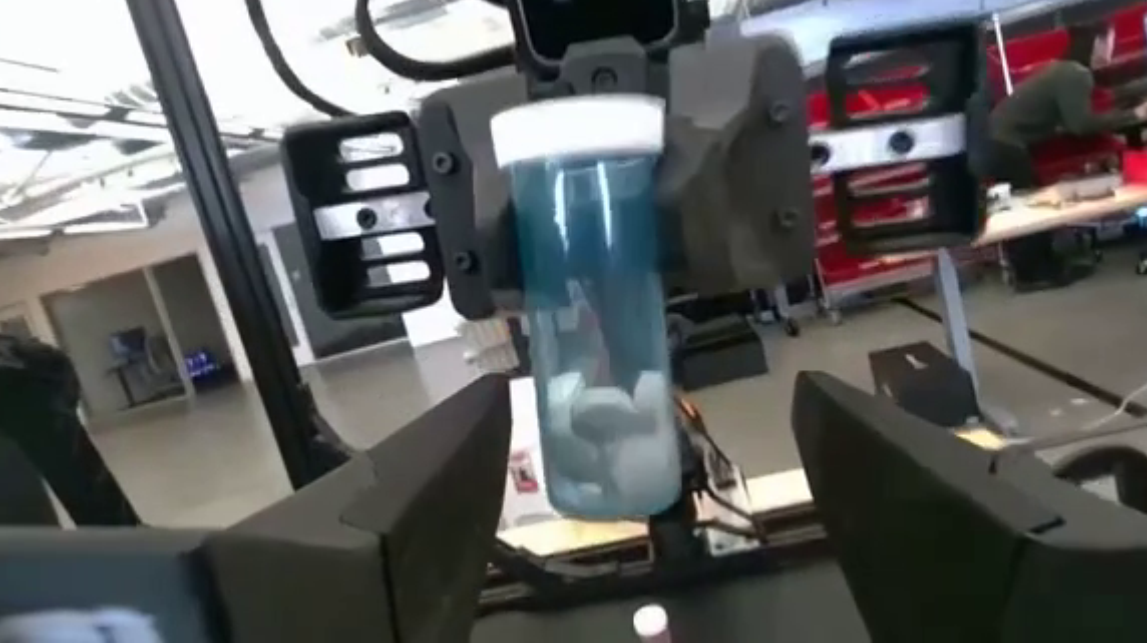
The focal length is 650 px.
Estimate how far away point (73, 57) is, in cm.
350.7
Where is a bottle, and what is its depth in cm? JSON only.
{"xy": [578, 145], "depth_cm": 10.4}
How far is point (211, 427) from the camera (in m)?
5.20
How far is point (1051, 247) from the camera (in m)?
3.88
